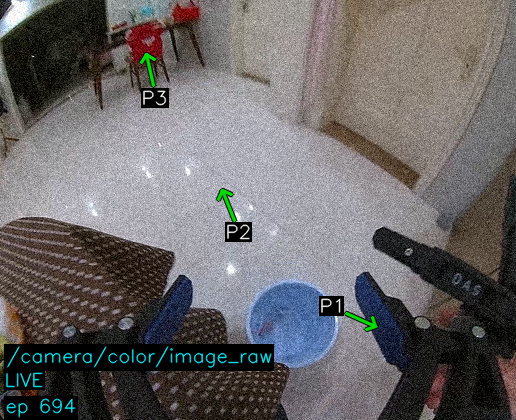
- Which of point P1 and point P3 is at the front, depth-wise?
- Point P1, it seems.
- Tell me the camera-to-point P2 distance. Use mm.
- The camera is 1165 millimetres from point P2.
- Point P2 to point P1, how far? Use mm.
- 1121 millimetres
